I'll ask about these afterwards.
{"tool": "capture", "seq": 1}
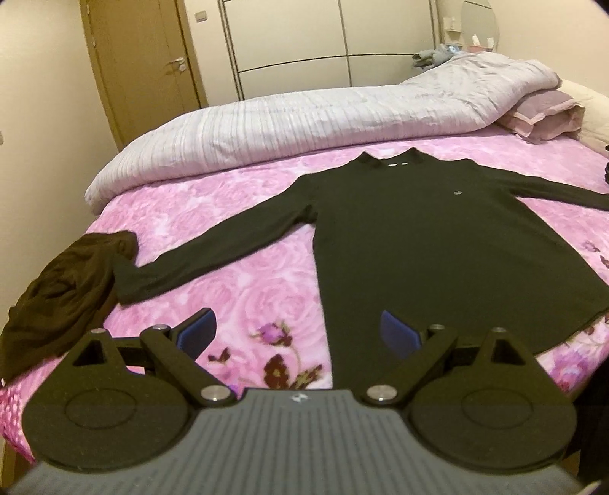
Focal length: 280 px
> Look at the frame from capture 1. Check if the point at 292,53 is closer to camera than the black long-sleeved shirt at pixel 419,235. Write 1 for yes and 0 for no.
0
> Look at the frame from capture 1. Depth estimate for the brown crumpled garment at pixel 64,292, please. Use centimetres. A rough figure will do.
39 centimeters
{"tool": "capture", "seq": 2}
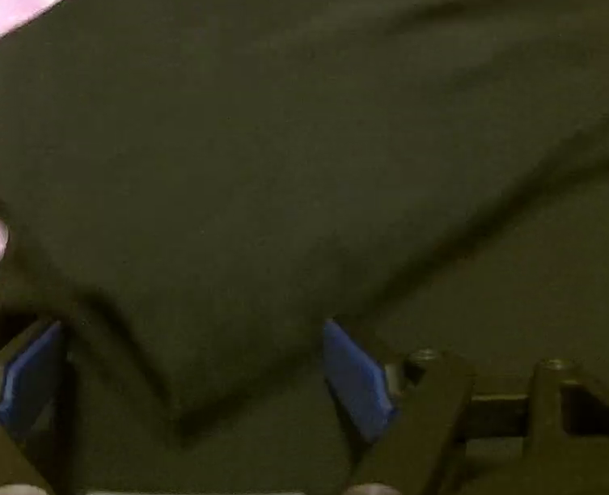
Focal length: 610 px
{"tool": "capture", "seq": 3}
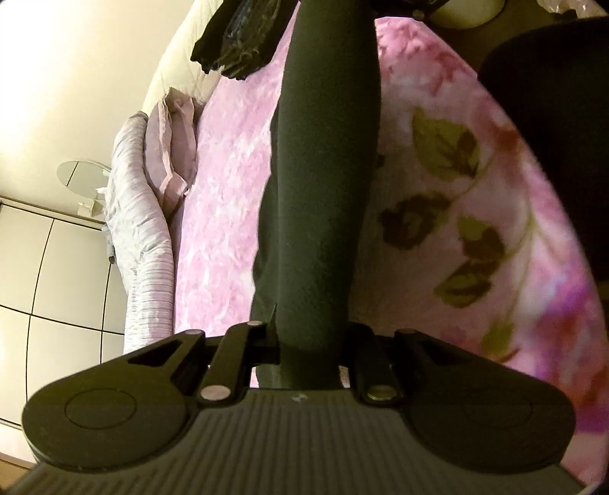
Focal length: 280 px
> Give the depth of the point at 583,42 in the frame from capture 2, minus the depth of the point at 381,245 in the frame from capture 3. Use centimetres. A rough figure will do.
4 centimeters
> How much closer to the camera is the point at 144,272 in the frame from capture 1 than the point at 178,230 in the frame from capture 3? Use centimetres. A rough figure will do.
43 centimeters
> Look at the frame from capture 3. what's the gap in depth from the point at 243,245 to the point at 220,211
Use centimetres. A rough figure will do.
14 centimeters
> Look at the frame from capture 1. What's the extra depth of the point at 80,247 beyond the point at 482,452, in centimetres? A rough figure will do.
45 centimeters
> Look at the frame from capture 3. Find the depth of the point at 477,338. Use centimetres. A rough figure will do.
13 centimeters
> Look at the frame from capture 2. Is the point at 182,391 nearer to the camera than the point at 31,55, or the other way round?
The point at 182,391
